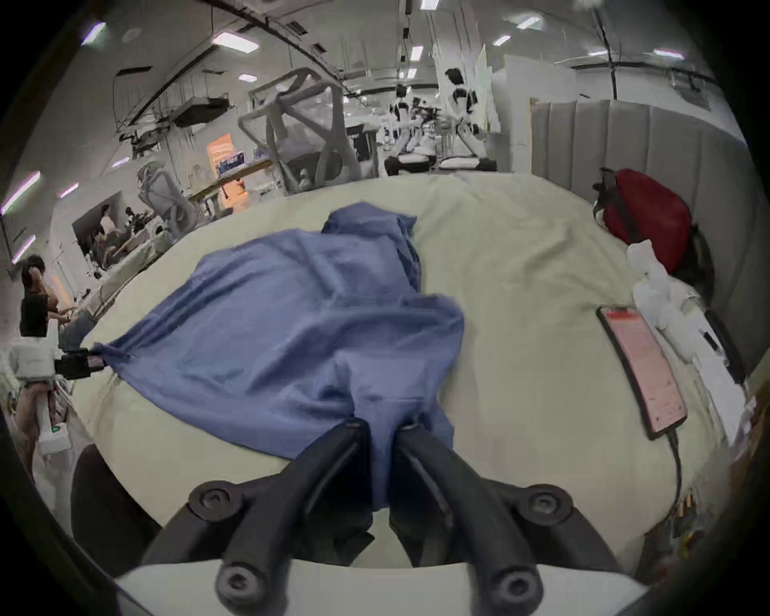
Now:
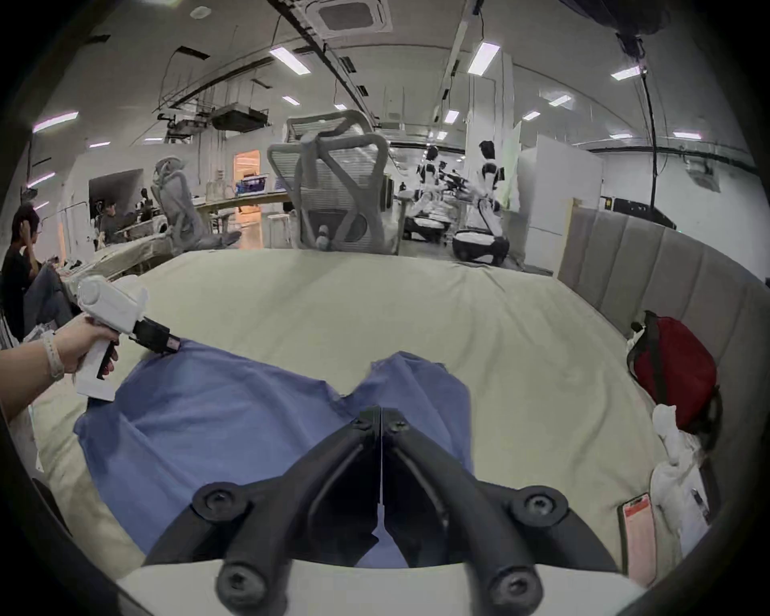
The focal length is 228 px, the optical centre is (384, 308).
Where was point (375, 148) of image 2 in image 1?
[329, 89]
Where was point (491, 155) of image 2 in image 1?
[459, 81]
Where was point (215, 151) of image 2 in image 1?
[185, 149]
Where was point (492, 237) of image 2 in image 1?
[477, 159]
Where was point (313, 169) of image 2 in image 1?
[281, 124]
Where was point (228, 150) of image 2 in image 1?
[198, 144]
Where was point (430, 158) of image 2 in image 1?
[400, 95]
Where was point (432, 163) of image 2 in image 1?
[403, 100]
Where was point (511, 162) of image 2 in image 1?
[484, 86]
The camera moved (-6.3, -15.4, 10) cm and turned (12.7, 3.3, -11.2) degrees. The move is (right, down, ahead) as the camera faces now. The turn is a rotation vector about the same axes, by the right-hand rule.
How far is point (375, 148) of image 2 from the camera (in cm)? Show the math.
Same point in image 1: (329, 89)
Lens distortion: too large to triangulate
Estimated depth ≈ 66.7 cm
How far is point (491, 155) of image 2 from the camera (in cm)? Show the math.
Same point in image 1: (459, 81)
Lens distortion: too large to triangulate
Estimated depth ≈ 214.8 cm
